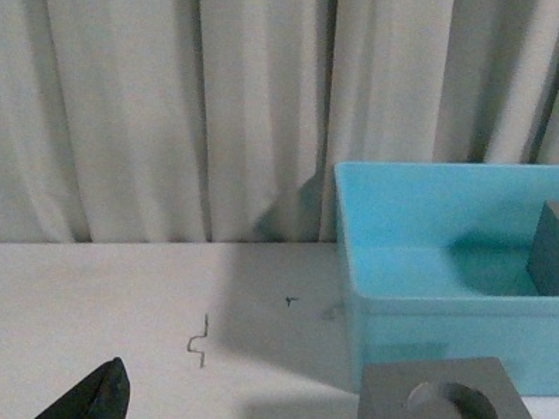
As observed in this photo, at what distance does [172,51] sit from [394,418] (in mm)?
374

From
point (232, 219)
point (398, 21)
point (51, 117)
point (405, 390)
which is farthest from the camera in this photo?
point (232, 219)

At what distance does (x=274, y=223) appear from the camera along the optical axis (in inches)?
24.38

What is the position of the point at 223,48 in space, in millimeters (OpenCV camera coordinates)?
(-49, -142, 513)

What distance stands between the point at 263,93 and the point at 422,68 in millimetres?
149

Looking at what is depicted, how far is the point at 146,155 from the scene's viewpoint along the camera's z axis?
0.57m

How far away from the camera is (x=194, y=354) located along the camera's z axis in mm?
475

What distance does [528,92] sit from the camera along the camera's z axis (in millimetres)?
550

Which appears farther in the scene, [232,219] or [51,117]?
[232,219]

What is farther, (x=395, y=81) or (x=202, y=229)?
(x=202, y=229)

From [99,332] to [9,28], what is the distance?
27.9 cm

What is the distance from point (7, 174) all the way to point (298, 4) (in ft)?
1.09

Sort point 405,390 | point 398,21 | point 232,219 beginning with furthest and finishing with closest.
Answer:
1. point 232,219
2. point 398,21
3. point 405,390

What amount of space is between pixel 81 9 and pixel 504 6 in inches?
14.88

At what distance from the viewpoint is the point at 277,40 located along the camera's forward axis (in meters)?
0.52

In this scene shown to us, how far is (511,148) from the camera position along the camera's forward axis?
578mm

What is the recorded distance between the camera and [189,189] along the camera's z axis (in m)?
0.60

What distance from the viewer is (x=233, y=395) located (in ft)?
1.42

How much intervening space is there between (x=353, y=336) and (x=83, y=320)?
256 mm

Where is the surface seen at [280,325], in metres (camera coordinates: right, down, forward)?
(0.001, 0.105, 0.507)

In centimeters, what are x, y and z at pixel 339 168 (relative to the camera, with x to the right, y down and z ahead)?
(5.9, -4.0, 55.9)

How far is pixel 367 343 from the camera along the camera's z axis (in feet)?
1.31
